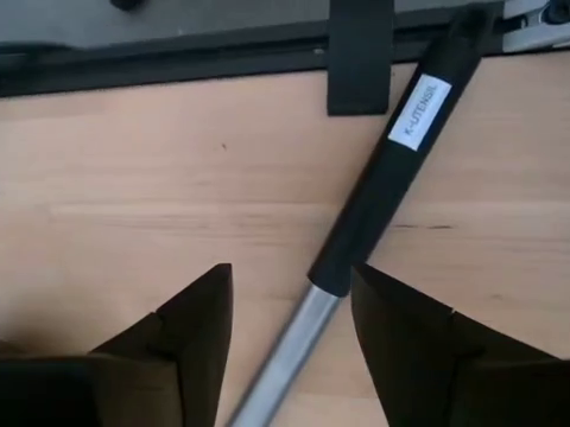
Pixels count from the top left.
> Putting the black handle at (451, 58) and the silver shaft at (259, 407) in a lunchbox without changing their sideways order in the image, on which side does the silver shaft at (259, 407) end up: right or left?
left
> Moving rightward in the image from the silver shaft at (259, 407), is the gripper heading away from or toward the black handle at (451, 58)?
toward
